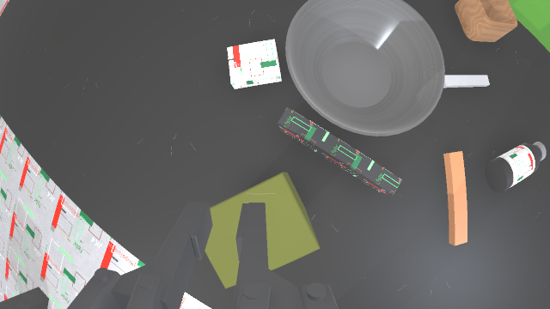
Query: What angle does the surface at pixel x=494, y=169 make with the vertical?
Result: ~0 degrees.
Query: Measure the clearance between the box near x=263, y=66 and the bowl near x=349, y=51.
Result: ~0.027m.
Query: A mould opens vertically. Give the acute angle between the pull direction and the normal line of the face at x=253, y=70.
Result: ~0 degrees.
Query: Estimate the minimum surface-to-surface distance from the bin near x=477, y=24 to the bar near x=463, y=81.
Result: ~0.062m.
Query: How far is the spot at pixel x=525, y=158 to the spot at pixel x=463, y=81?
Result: ~0.144m.
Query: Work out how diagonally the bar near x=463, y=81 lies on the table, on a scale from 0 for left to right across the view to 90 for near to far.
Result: ~7 degrees.
